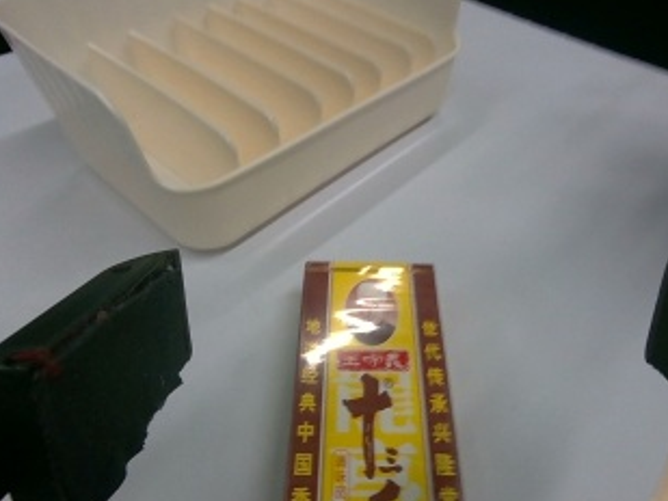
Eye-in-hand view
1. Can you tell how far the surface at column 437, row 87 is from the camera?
307 millimetres.
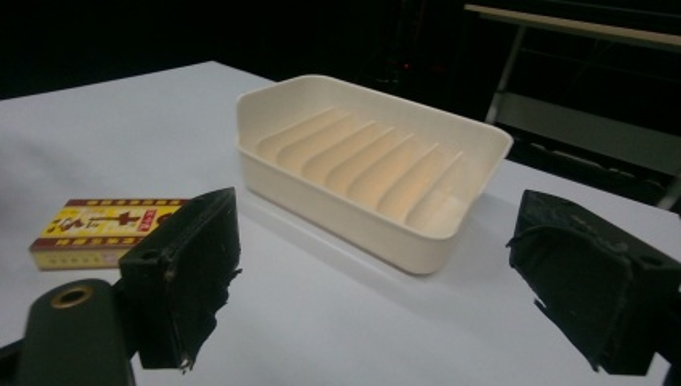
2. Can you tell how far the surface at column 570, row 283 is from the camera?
70 millimetres.
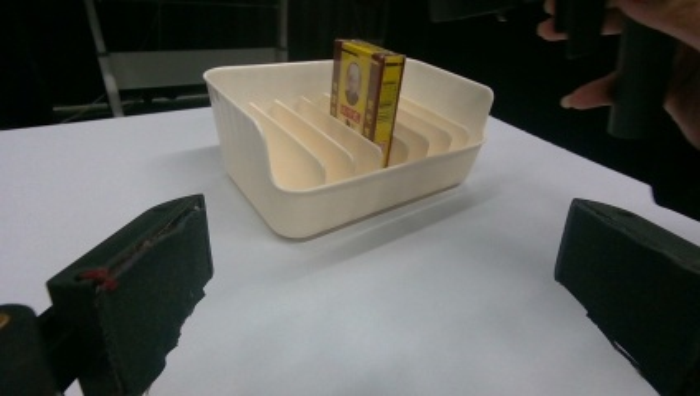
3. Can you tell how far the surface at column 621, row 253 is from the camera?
72 millimetres.
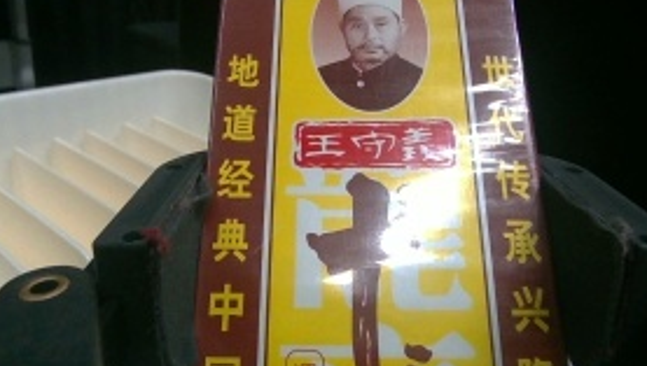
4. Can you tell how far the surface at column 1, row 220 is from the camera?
254 millimetres.
